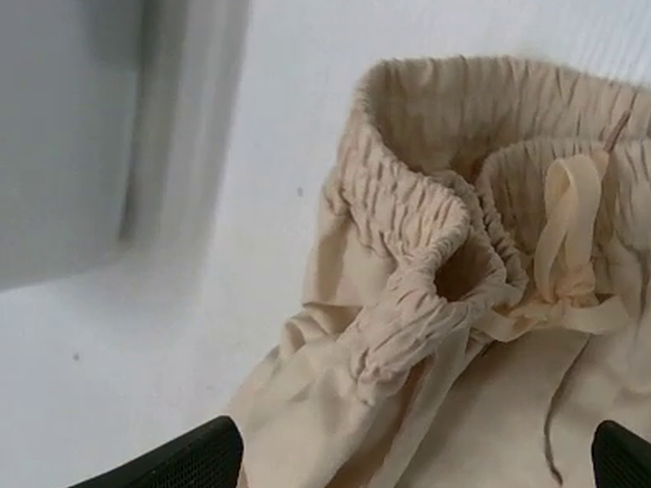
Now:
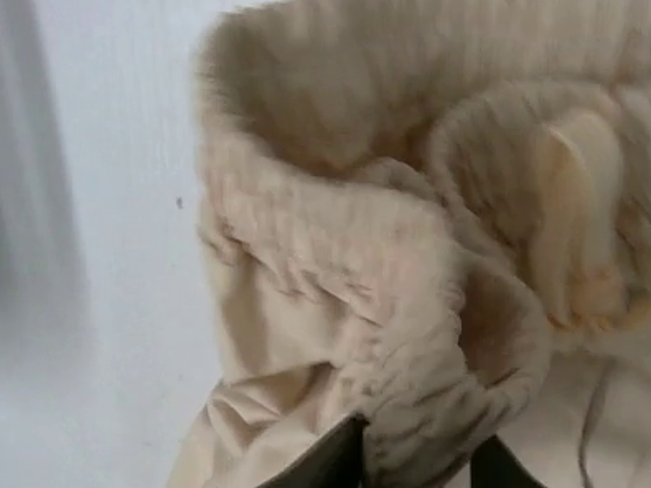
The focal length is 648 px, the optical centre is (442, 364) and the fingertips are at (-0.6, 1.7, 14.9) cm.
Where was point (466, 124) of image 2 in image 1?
[509, 155]
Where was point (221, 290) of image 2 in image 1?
[323, 232]
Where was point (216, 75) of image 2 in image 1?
[368, 91]
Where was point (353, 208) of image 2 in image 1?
[419, 192]
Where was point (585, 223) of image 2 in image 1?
[571, 229]
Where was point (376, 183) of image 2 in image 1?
[438, 181]
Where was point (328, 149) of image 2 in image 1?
[424, 159]
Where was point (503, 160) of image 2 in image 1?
[531, 188]
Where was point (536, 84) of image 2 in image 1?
[561, 140]
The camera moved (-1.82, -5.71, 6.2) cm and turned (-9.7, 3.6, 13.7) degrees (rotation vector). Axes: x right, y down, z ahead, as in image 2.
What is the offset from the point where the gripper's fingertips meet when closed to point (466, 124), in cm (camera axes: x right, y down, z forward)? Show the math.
Match in image 1: (509, 155)
Lens distortion: small
Corrected for the turn = (509, 155) rotated by (9.7, -3.6, -13.7) degrees = (403, 21)
Shift in y = 21 − 124 = -103 px
Pixels from centre = 21 − 364 = -343 px
Depth = (focal length × move down − pixels from centre × move ahead) / shift = (648 × (-5.71) − (-343) × 6.2) / (-103) = (-3700.08 − (-2126.6)) / (-103) = -1573.48 / (-103) = 15.3 cm
Right of the camera = (x − centre x) × depth / focal length = (466 − 442) × 15.3 / 648 = 0.6 cm
Down from the camera = (y − centre y) × depth / focal length = (124 − 364) × 15.3 / 648 = -5.7 cm
Offset = (right, down, depth) − fingertips = (0.6, -5.7, 15.3) − (-0.6, 1.7, 14.9) = (1.2, -7.4, 0.4) cm
Between the fingers? no
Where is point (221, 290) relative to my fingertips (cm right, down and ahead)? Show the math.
Match in image 1: (323, 232)
Lens distortion: small
Corrected for the turn = (323, 232) rotated by (9.7, -3.6, -13.7) degrees = (231, 150)
Shift in y = 150 − 290 = -140 px
Pixels from centre = 150 − 364 = -214 px
Depth = (focal length × move down − pixels from centre × move ahead) / shift = (648 × (-5.71) − (-214) × 6.2) / (-140) = (-3700.08 − (-1326.8)) / (-140) = -2373.28 / (-140) = 17.0 cm
Right of the camera = (x − centre x) × depth / focal length = (221 − 442) × 17.0 / 648 = -5.8 cm
Down from the camera = (y − centre y) × depth / focal length = (290 − 364) × 17.0 / 648 = -1.9 cm
Offset = (right, down, depth) − fingertips = (-5.8, -1.9, 17.0) − (-0.6, 1.7, 14.9) = (-5.2, -3.6, 2.1) cm
Between the fingers? no
